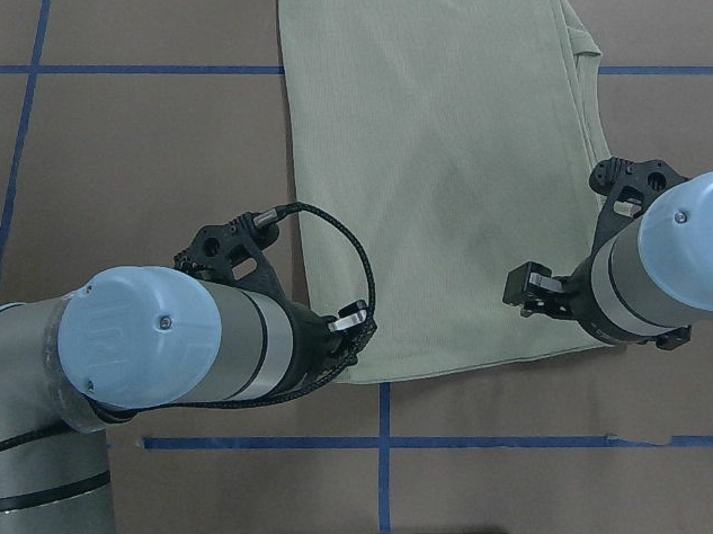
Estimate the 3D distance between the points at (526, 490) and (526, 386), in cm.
9.5
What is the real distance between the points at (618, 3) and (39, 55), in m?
0.67
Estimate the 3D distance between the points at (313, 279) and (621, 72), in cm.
42.1
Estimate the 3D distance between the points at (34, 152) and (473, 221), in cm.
48.2
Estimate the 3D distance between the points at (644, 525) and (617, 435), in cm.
8.1
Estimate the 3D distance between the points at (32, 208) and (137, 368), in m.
0.49
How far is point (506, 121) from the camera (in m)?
0.87
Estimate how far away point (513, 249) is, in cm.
82.4
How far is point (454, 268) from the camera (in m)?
0.81
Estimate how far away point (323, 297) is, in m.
0.75
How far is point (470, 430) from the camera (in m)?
0.76
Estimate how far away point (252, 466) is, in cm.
74.9
